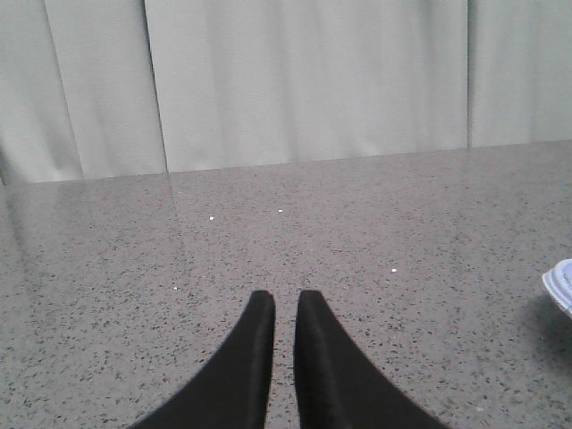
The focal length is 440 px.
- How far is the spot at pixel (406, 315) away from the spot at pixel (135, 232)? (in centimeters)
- Around 28.1 cm.
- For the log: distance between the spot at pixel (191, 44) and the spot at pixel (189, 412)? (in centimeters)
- My estimate is 57.7 cm.
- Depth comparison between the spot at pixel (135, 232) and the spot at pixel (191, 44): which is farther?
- The spot at pixel (191, 44) lies farther out.
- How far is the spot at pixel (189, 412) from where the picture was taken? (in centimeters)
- Close to 6.3 cm.
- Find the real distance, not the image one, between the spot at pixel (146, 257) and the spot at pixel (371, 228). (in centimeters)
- About 20.3 cm, straight-line.
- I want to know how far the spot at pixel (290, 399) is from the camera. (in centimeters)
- The depth is 22.3 cm.
